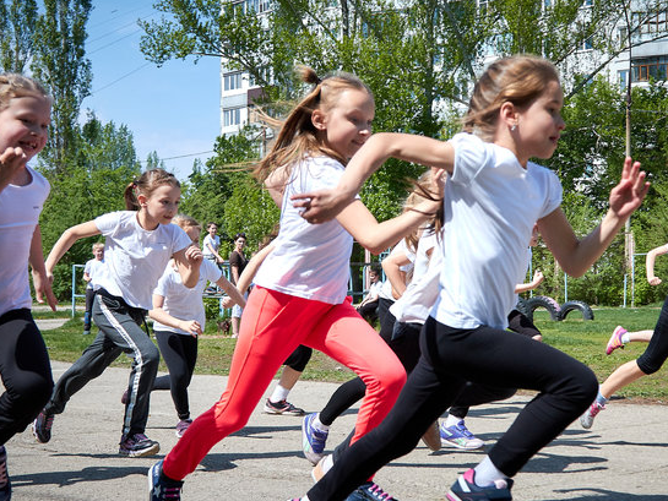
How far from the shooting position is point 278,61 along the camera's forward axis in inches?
1334

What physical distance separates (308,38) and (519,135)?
99.2 feet

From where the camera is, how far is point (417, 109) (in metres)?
34.3

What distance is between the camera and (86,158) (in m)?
46.7

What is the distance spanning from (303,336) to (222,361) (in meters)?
9.74

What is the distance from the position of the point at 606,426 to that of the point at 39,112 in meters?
5.11

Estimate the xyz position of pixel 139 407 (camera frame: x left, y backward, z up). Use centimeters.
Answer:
(136, -612, -110)

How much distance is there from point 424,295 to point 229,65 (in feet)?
102

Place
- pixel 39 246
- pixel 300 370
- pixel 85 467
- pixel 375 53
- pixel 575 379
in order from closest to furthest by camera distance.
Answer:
pixel 575 379
pixel 39 246
pixel 85 467
pixel 300 370
pixel 375 53

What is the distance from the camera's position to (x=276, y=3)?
3472 cm

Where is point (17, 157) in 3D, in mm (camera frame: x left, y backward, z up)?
(1194, -3359, 352)

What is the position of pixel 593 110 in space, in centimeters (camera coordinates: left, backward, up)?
(-1379, -4495, 743)

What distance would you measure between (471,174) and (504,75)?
1.63 feet

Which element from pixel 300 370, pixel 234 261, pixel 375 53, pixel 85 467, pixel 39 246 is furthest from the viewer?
pixel 375 53

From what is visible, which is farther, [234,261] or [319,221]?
[234,261]

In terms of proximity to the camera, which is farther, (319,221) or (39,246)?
(39,246)

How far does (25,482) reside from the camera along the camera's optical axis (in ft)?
17.1

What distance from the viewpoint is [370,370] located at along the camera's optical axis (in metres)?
3.80

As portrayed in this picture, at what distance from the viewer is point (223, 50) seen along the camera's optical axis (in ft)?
114

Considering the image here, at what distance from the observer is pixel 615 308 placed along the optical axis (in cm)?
2962

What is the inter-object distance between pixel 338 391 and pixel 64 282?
30.2 metres

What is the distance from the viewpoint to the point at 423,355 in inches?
123

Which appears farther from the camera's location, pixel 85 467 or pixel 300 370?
pixel 300 370
